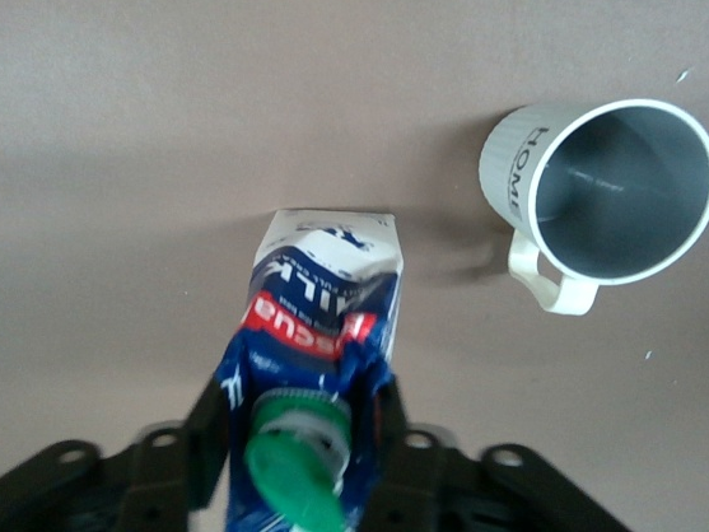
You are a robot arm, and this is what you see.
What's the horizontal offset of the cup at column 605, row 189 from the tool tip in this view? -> Right 16.4 centimetres
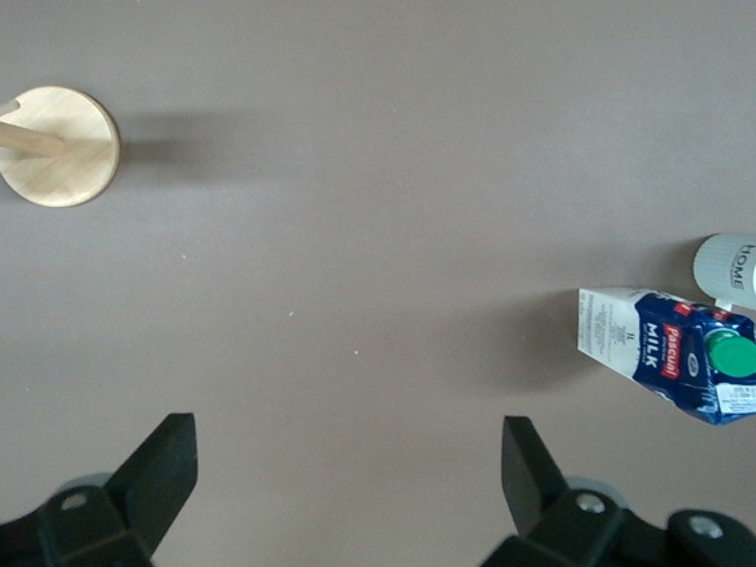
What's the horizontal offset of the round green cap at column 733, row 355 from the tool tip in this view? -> Right 26.9 centimetres
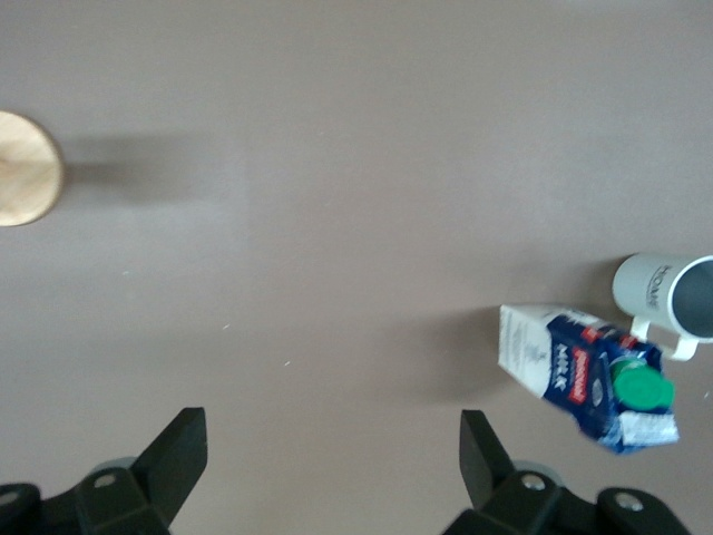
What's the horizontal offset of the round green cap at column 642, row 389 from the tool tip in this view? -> Right 20.8 centimetres
